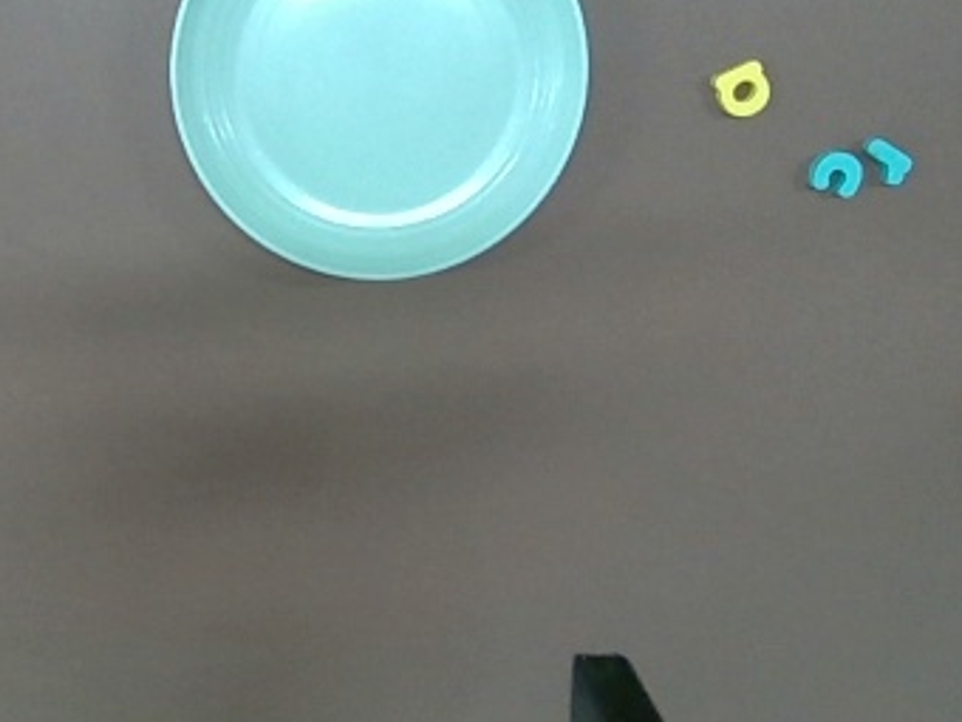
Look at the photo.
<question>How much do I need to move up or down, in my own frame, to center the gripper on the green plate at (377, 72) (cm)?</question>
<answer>I'd say 12.3 cm up.</answer>
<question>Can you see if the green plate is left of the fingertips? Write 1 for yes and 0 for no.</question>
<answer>0</answer>
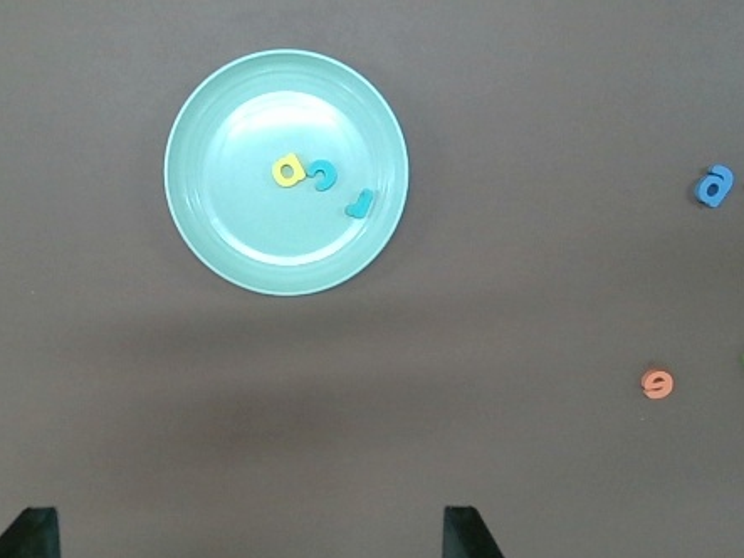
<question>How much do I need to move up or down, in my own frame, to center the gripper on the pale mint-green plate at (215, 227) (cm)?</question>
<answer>I'd say 6.8 cm up.</answer>
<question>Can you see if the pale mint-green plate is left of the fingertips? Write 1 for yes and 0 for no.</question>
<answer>1</answer>
